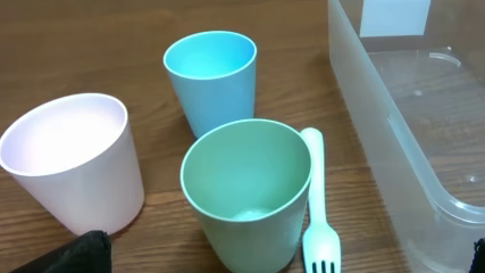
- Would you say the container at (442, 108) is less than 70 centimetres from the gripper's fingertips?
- yes
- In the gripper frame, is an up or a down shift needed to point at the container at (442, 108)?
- down
